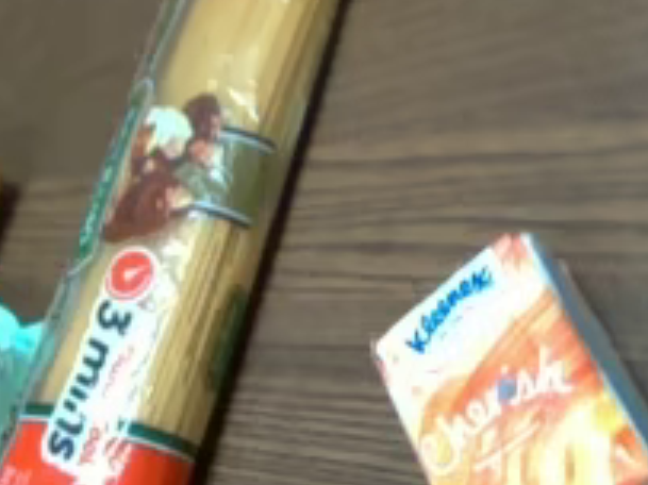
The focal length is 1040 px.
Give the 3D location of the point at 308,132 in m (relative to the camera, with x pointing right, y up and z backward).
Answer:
(-0.005, 0.039, -0.373)

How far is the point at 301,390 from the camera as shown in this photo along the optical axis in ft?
1.050

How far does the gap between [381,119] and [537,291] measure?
0.120m

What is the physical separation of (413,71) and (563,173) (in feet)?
0.259

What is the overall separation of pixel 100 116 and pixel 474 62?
190mm

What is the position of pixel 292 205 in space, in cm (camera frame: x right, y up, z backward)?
(-1.1, 1.3, -36.1)

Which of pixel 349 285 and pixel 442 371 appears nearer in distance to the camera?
pixel 442 371

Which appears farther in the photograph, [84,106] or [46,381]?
[84,106]

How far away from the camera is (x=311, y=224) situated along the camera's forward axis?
0.350m

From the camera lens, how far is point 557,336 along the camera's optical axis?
24.2 cm

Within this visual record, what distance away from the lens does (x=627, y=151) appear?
0.947ft

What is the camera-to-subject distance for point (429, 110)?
343 millimetres

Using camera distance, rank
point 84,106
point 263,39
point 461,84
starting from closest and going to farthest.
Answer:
point 461,84, point 263,39, point 84,106

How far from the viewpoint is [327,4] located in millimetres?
380

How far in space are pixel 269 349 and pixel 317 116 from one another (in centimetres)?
9.0

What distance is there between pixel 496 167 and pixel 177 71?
0.128 meters

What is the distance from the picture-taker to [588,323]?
25.3 centimetres

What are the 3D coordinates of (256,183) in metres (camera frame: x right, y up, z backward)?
(-0.022, 0.020, -0.348)

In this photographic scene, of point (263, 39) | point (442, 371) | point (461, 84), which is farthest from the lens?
point (263, 39)

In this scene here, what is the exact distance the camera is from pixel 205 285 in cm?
33.2

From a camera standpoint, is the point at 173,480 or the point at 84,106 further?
the point at 84,106

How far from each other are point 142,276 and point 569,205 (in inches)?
5.36

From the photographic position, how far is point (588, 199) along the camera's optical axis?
0.950 feet
